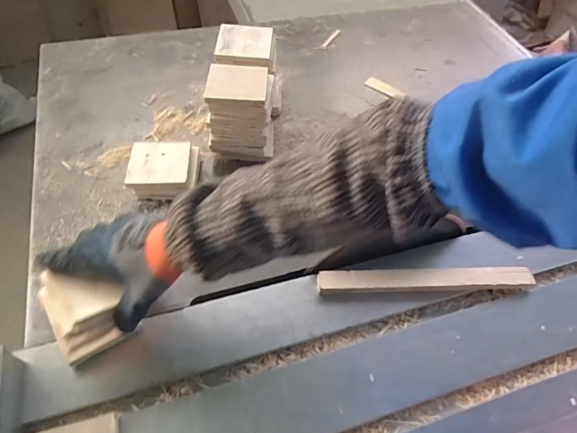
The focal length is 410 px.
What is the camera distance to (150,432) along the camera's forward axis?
0.445 metres

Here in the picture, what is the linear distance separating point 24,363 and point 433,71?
882mm

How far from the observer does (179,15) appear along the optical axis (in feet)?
6.562

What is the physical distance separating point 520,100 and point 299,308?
36.7 cm

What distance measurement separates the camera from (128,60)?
0.827m

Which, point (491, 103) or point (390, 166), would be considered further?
point (390, 166)

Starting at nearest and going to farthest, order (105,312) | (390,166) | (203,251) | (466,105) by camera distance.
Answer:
(466,105) < (390,166) < (203,251) < (105,312)

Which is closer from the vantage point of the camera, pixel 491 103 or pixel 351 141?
pixel 491 103

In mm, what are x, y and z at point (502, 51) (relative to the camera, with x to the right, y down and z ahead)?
(493, -382, 941)

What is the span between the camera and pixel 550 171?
0.772 feet

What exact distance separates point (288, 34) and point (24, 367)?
31.54 inches

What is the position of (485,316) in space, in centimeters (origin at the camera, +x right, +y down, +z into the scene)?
(26.4, 13.5, 54.7)

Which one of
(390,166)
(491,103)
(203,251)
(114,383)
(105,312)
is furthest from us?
(114,383)

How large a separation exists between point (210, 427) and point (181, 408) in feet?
0.128

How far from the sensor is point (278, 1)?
3.247ft

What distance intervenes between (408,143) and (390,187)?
0.124 ft

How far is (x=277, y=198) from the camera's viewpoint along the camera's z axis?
1.212ft

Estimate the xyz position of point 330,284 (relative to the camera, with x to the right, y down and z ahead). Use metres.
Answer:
(0.056, 0.090, 0.541)

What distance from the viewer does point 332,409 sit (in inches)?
18.37

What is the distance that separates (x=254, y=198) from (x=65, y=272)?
235 mm

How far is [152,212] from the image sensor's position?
2.017 ft

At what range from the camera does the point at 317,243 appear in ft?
1.281

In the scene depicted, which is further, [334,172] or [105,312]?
[105,312]
